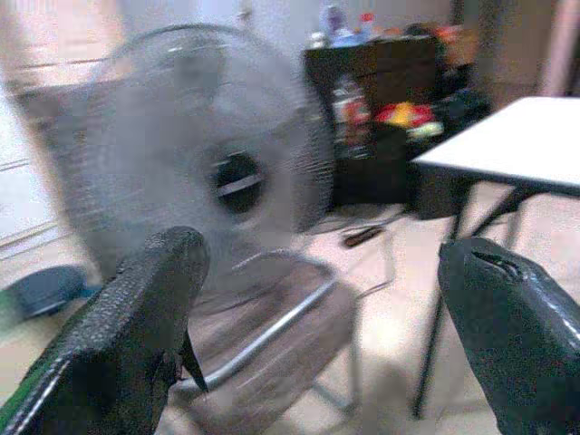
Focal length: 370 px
Q: Can you measure the surface at (268, 121) to the surface at (256, 234)?
A: about 17.4 centimetres
Q: Camera-to-surface at (269, 214) range?
A: about 58.2 centimetres
Q: Taking the surface at (111, 359) as the closer one, how much farther is the surface at (268, 121)?
A: about 49.3 centimetres
Q: What distance is the surface at (245, 172) from the camera at?
A: about 53.4 centimetres
